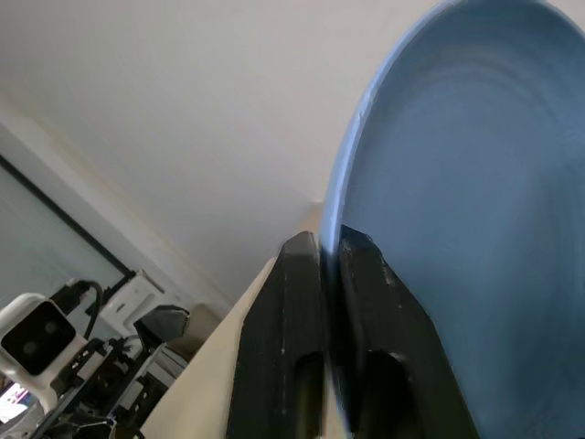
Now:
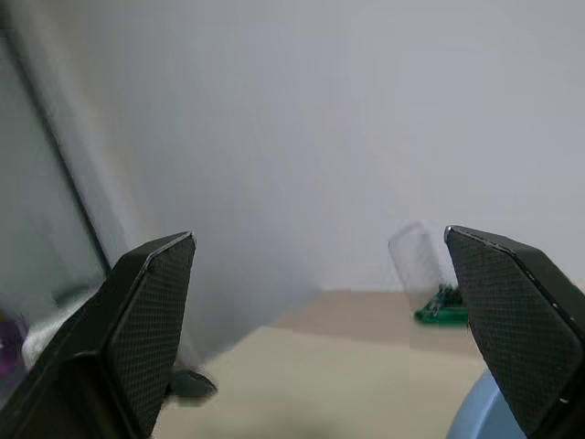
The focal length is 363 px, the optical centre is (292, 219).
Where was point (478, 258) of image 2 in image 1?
on the gripper
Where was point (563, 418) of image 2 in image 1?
on the gripper
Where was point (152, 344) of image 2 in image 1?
on the gripper
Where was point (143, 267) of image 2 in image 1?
on the gripper
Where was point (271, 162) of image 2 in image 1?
[209, 101]
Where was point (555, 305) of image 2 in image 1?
on the gripper
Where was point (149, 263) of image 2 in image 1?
on the gripper
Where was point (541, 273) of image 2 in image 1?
on the gripper
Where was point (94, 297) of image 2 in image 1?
on the gripper
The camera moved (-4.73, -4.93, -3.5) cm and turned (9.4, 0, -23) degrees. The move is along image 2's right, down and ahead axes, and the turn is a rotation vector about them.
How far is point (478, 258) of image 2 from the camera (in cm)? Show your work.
In image 1: it moves with the camera, so can't triangulate
Depth by eye: about 8.5 cm
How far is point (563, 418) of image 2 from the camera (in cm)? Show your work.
In image 1: it moves with the camera, so can't triangulate
Depth by eye: about 6.2 cm
